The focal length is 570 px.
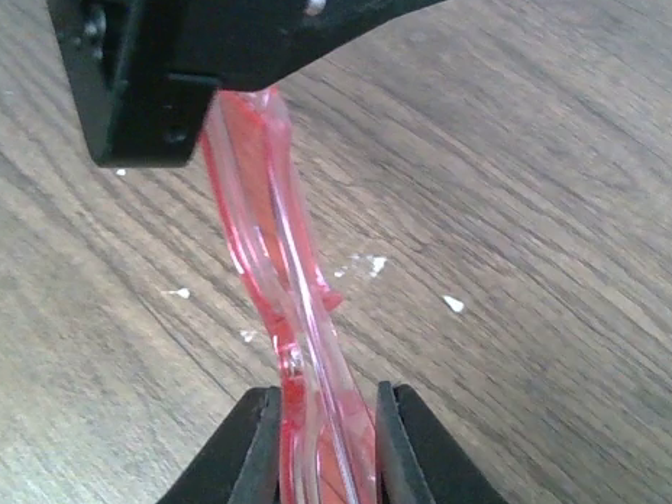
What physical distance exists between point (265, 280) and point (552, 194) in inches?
5.55

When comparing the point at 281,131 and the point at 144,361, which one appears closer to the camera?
the point at 144,361

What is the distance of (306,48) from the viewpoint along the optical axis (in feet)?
0.360

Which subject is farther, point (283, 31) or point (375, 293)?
point (375, 293)

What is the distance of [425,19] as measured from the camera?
12.02 inches

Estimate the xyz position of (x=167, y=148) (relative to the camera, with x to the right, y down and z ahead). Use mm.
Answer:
(-23, -14, 77)

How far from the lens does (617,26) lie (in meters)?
0.310

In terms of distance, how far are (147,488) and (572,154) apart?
0.241 metres

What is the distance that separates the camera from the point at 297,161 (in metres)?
0.270

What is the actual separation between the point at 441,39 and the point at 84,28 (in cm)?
25.7

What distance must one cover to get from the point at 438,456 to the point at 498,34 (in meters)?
0.285

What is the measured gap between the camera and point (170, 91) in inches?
2.75

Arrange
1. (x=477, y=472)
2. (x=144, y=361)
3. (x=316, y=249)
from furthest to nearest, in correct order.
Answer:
(x=316, y=249) → (x=144, y=361) → (x=477, y=472)

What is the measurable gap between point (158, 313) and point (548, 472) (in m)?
0.169

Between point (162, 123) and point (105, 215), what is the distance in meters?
0.200

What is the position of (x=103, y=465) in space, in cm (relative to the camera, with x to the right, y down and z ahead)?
(-8.9, 8.2, 21.8)

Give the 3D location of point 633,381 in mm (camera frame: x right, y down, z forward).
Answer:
(123, 53, 239)

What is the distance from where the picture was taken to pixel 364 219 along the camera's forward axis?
260 mm

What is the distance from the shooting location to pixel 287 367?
233mm

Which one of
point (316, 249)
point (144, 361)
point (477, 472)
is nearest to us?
point (477, 472)

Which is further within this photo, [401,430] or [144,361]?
[144,361]

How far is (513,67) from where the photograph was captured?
29.6cm

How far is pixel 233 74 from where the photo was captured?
0.239ft
